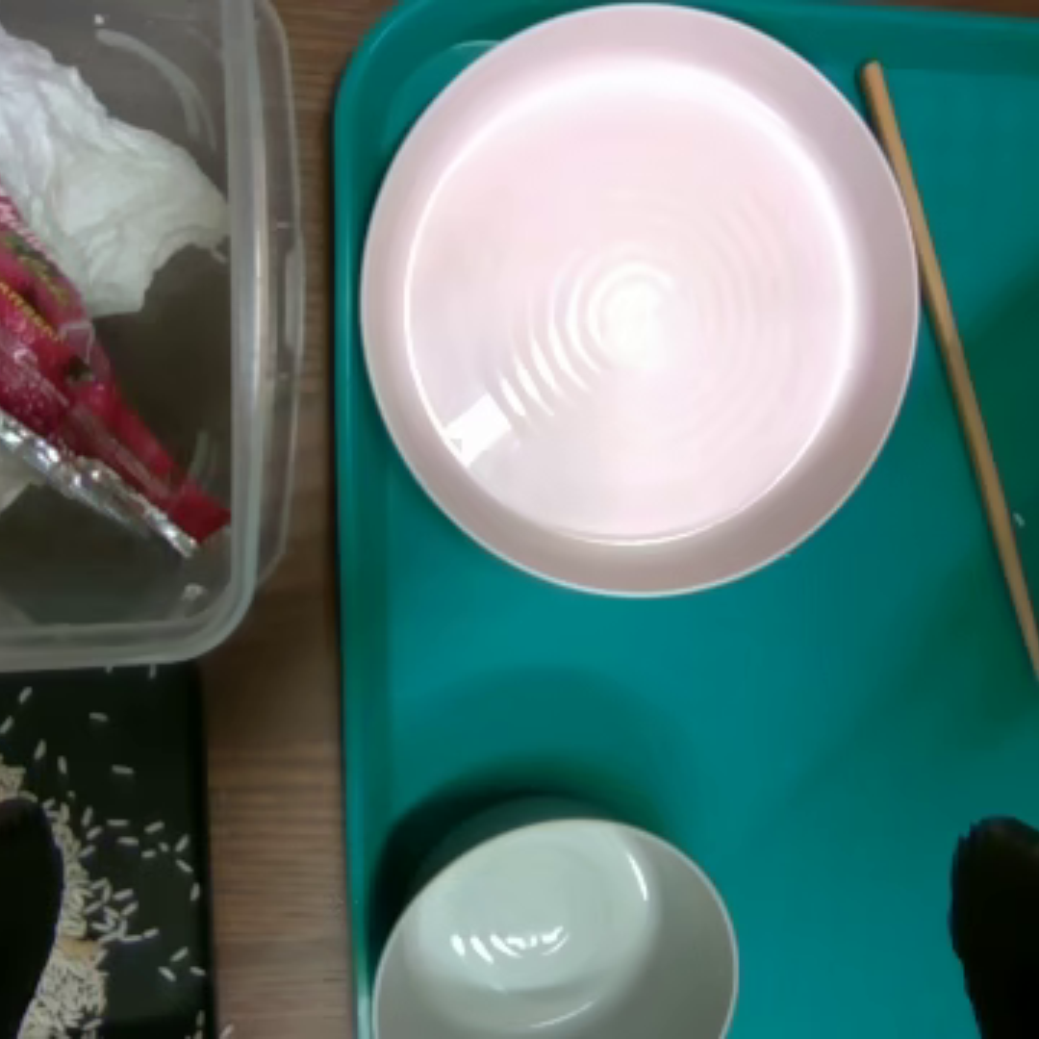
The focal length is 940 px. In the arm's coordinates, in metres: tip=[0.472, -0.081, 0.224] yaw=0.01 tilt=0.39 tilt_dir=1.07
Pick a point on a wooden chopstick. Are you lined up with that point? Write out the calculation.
Wooden chopstick: pixel (870, 70)
Where the gripper would land: (373, 545)
Error right in the image: about 0.169 m
Error up in the image: about 0.163 m
Image right, in the arm's axes = (cos(yaw), sin(yaw)) = (cos(0.01), sin(0.01)) = (1.000, 0.010)
Image up, in the arm's axes = (-sin(yaw), cos(yaw)) = (-0.010, 1.000)
Move = error right * image right + error up * image up = 0.169 * (1.000, 0.010) + 0.163 * (-0.010, 1.000) = (0.167, 0.165) m
New position = tip + move = (0.472, -0.081) + (0.167, 0.165) = (0.639, 0.084) m
Length of the move = sqrt(0.167^2 + 0.165^2) = 0.235 m
Lined up (within 0.02 m)? 0.235 >= 0.02, so no
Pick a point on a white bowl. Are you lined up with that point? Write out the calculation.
White bowl: pixel (561, 939)
Where the gripper would land: (373, 545)
Error right in the image: about 0.068 m
Error up in the image: about -0.148 m
Image right, in the arm's axes = (cos(yaw), sin(yaw)) = (cos(0.01), sin(0.01)) = (1.000, 0.010)
Image up, in the arm's axes = (-sin(yaw), cos(yaw)) = (-0.010, 1.000)
Move = error right * image right + error up * image up = 0.068 * (1.000, 0.010) + (-0.148) * (-0.010, 1.000) = (0.069, -0.147) m
New position = tip + move = (0.472, -0.081) + (0.069, -0.147) = (0.541, -0.228) m
Length of the move = sqrt(0.069^2 + (-0.147)^2) = 0.162 m
Lined up (within 0.02 m)? 0.162 >= 0.02, so no
